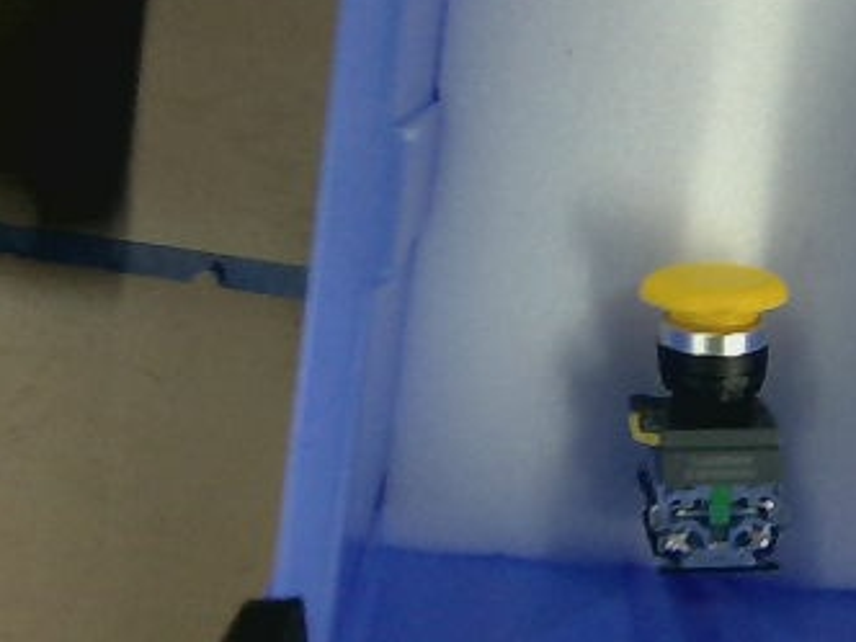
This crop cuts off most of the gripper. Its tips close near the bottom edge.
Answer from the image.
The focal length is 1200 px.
is the yellow button left of the jaws
=> no
How far forward of the tool tip is the yellow button, along the tool axis in mm?
=> 149 mm
